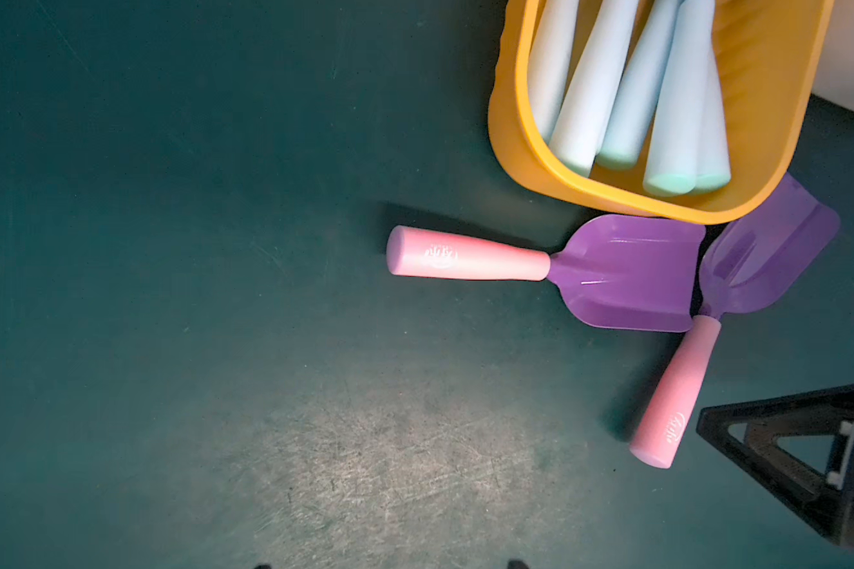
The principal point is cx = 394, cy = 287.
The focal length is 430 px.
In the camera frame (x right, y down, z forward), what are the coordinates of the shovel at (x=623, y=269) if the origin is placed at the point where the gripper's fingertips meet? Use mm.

[151, -77, 187]

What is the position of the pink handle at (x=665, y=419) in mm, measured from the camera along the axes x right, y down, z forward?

[182, 67, 288]

